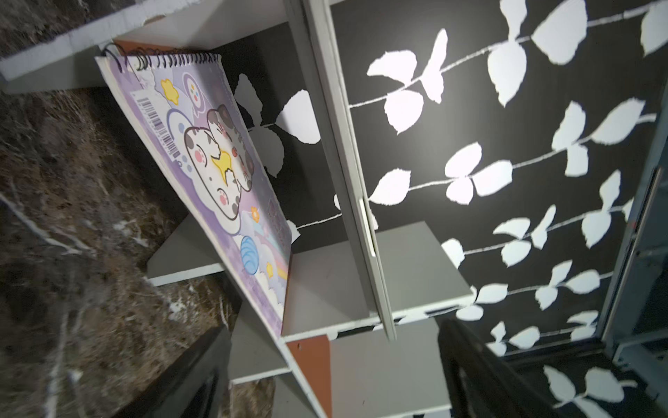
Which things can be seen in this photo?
A spiral notebook, light-coloured shelves, a metallic strip, a dark patterned panel, a brown marbled surface and dark gripper fingers.
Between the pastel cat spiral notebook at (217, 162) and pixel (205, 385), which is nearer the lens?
pixel (205, 385)
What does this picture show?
A spiral notebook with a cute pastel cartoon cover stands on a light shelf unit, in front of a dark panel with white leaves and beside a brown marbled surface.
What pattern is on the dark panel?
It has white leaves along thin branching stems.
